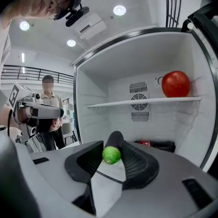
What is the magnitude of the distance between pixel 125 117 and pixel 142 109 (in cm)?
10.5

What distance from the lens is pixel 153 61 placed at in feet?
0.557

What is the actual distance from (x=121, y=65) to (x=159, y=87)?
7.74 inches

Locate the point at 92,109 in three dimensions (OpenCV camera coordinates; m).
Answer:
(-0.074, 0.001, 0.279)

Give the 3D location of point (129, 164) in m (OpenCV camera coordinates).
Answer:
(0.029, 0.080, 0.073)

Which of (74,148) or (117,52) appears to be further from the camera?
(117,52)

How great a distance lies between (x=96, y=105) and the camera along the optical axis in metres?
0.222

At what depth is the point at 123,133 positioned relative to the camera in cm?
36.2

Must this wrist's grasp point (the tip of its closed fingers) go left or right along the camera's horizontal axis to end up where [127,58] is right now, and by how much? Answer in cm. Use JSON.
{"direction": "right", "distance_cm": 6.2}

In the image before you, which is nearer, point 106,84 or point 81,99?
point 81,99

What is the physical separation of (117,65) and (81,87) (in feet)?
0.530

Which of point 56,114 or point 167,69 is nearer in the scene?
point 56,114

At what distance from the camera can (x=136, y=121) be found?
31.6 cm

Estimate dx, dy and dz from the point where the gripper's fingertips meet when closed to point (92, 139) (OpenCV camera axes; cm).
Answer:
(-7.5, 8.2, 16.1)

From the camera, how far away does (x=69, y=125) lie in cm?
135.9

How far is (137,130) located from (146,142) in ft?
0.262

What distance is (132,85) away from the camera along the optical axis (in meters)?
0.309

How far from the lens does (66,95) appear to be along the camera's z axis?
17.386ft

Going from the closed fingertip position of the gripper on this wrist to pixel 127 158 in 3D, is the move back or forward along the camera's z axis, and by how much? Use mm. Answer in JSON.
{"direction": "back", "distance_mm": 29}

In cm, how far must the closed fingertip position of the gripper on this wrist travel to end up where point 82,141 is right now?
17.8

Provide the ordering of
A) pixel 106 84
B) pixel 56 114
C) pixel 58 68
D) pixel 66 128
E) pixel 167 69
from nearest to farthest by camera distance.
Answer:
pixel 56 114, pixel 167 69, pixel 106 84, pixel 66 128, pixel 58 68

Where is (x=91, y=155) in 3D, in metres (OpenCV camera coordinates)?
(-0.024, 0.063, 0.077)

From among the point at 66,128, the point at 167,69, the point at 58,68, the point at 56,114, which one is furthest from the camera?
the point at 58,68

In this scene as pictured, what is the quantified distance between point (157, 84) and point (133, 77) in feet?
0.418

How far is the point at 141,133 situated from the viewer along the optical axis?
12.03 inches

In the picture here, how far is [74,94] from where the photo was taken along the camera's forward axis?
0.757ft

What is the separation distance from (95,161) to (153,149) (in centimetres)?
8.4
